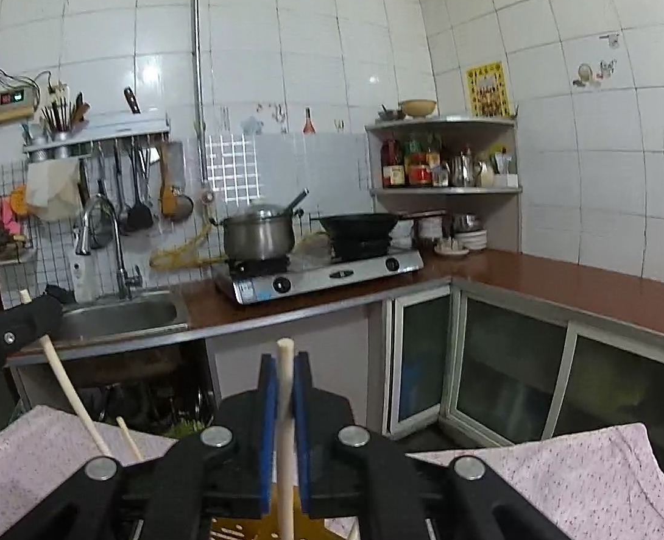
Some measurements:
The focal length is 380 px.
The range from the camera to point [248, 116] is 1.51 m.
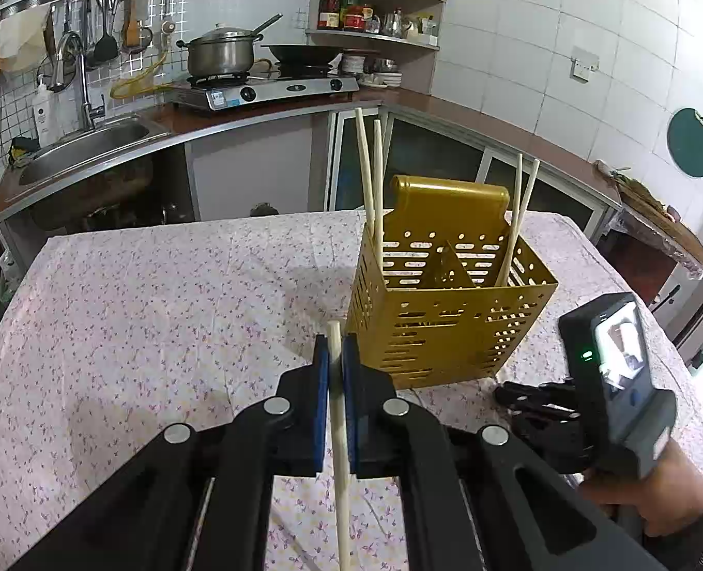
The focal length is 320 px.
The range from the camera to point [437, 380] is 0.29 m.
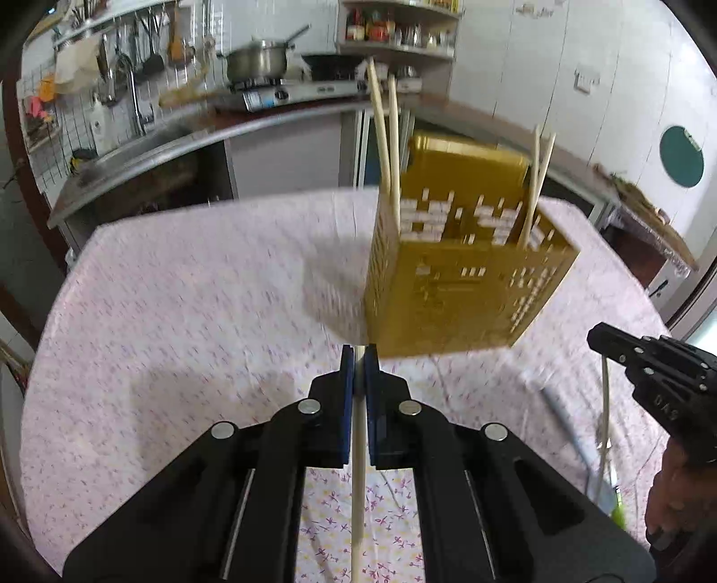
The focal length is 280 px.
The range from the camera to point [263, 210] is 0.38 m.
